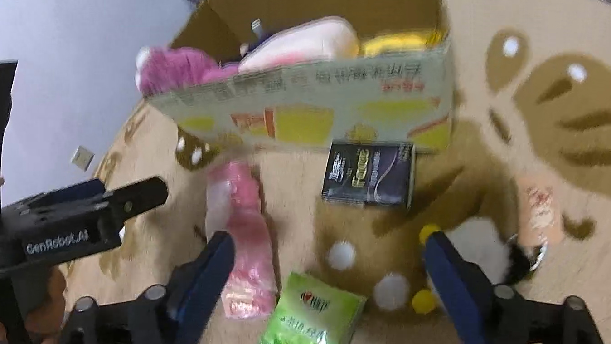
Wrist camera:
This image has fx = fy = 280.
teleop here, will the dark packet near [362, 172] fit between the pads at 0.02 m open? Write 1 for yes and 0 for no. 0
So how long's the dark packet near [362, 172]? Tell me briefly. It comes to about 0.064 m.
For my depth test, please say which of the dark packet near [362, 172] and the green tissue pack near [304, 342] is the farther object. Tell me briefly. The dark packet is further.
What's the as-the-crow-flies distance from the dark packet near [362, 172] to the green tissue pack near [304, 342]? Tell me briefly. ~0.124 m
